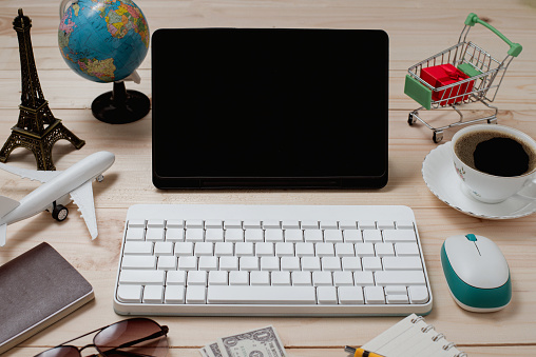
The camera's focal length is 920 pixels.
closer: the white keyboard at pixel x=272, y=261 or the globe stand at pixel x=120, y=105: the white keyboard
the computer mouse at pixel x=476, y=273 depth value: 81 cm
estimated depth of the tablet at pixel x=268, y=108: 92 cm
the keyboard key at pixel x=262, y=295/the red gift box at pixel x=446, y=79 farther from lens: the red gift box
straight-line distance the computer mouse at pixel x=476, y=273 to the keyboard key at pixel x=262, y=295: 19 cm
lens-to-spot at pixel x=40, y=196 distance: 88 cm
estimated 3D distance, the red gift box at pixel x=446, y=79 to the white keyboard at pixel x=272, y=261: 33 cm
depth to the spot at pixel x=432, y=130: 101 cm
